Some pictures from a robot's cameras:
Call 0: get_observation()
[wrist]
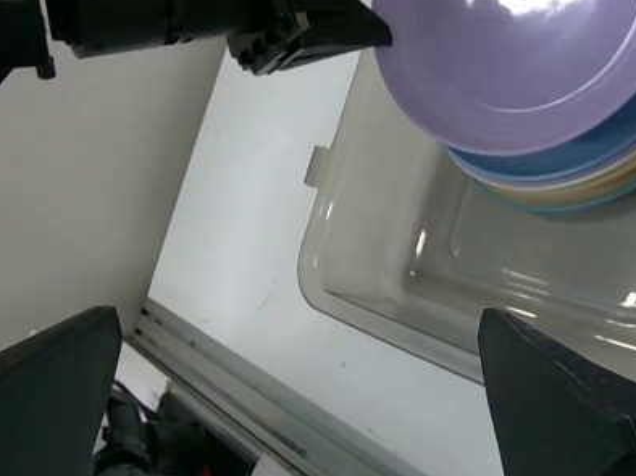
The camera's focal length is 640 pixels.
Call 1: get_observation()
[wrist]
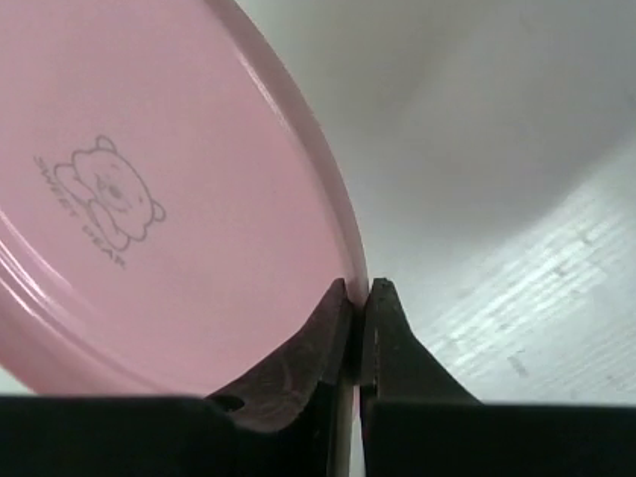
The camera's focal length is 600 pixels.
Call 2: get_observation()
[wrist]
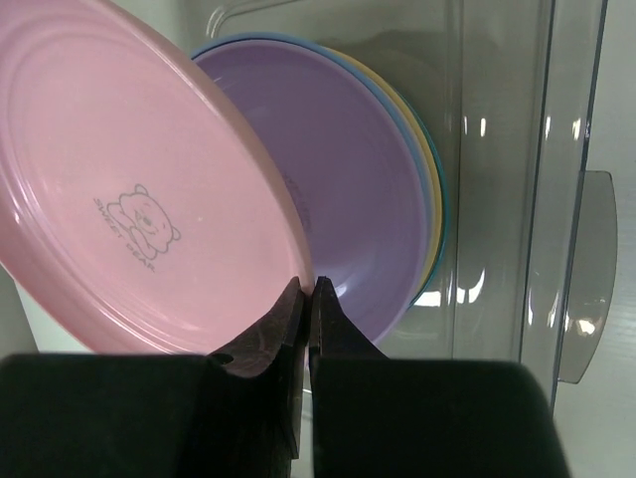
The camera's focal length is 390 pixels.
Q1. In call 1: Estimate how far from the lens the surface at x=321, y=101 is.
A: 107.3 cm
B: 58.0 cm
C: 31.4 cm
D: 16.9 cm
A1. C

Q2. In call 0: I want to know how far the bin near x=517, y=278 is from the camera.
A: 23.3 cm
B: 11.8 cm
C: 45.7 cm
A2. C

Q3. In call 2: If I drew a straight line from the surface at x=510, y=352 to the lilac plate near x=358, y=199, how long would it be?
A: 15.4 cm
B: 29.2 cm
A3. A

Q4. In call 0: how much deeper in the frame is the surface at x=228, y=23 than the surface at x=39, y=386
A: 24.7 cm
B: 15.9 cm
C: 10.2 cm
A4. A

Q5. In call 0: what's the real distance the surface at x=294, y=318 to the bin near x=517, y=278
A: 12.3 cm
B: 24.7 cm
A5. B

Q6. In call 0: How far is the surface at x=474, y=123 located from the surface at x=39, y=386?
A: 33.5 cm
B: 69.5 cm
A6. A

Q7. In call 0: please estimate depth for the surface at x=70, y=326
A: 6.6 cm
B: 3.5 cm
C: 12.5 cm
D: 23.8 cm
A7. C

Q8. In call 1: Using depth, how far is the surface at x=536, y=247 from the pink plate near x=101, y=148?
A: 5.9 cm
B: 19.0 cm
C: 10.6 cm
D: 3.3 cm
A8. B

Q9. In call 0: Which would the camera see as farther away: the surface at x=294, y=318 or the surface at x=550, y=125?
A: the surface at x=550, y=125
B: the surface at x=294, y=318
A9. B

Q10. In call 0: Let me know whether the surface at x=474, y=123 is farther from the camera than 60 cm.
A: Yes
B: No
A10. B

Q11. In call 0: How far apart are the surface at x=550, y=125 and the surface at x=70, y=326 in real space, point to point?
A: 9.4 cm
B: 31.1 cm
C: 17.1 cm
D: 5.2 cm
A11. B

